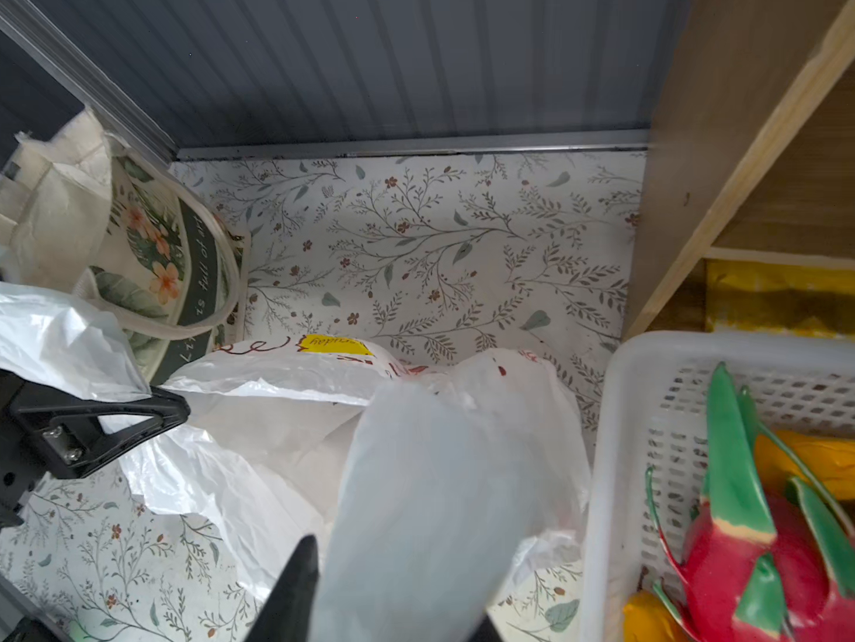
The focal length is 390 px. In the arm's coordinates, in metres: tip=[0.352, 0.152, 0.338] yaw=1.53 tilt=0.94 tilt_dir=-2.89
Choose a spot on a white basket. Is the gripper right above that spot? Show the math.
White basket: at (835, 388)
Spot straight below the gripper: (369, 559)
Error right in the picture ≈ 0.235 m
Error up in the picture ≈ 0.080 m
Picture right, in the arm's axes = (cos(yaw), sin(yaw)) = (cos(1.53), sin(1.53)) = (0.041, 0.999)
Picture up, in the arm's axes = (-sin(yaw), cos(yaw)) = (-0.999, 0.041)
Move = error right × picture right + error up × picture up = 0.235 × (0.041, 0.999) + 0.080 × (-0.999, 0.041) = (-0.070, 0.238) m
New position = tip + move = (0.352, 0.152) + (-0.070, 0.238) = (0.282, 0.390) m
Distance to move = √((-0.070)² + 0.238²) = 0.248 m
Lined up (within 0.02 m)? 0.248 ≥ 0.02, so no
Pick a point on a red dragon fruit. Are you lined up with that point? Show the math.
Red dragon fruit: at (792, 619)
Spot straight below the gripper: (369, 559)
Error right in the picture ≈ 0.166 m
Error up in the picture ≈ -0.040 m
Picture right, in the arm's axes = (cos(yaw), sin(yaw)) = (cos(1.53), sin(1.53)) = (0.041, 0.999)
Picture up, in the arm's axes = (-sin(yaw), cos(yaw)) = (-0.999, 0.041)
Move = error right × picture right + error up × picture up = 0.166 × (0.041, 0.999) + (-0.040) × (-0.999, 0.041) = (0.047, 0.164) m
New position = tip + move = (0.352, 0.152) + (0.047, 0.164) = (0.399, 0.316) m
Distance to move = √(0.047² + 0.164²) = 0.171 m
Lined up (within 0.02 m)? 0.171 ≥ 0.02, so no
